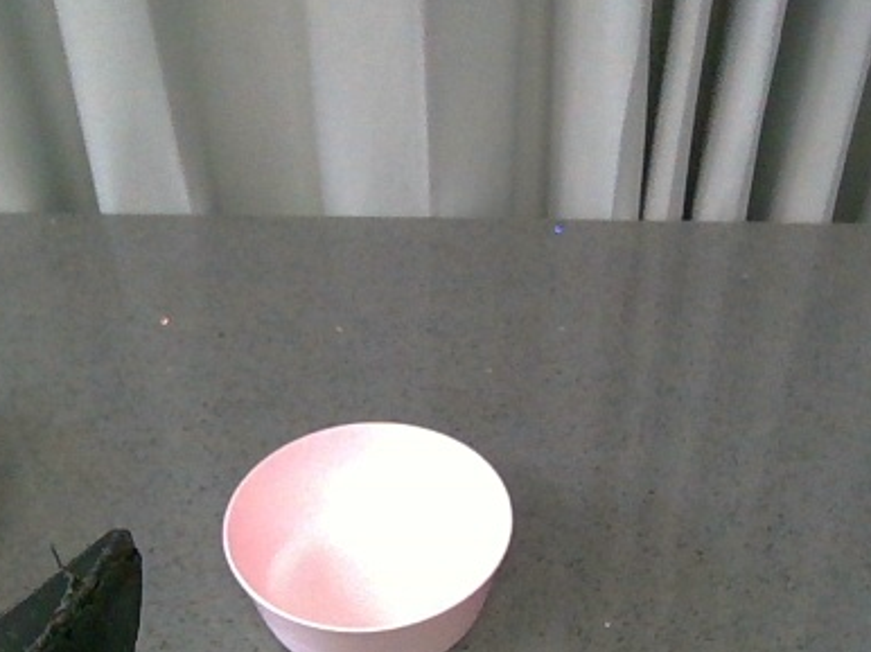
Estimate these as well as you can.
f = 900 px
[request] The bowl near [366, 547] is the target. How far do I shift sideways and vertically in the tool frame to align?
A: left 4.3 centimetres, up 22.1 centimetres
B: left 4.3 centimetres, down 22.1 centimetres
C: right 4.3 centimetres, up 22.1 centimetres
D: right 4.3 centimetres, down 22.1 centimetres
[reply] B
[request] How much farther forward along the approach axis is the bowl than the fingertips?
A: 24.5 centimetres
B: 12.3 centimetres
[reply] A
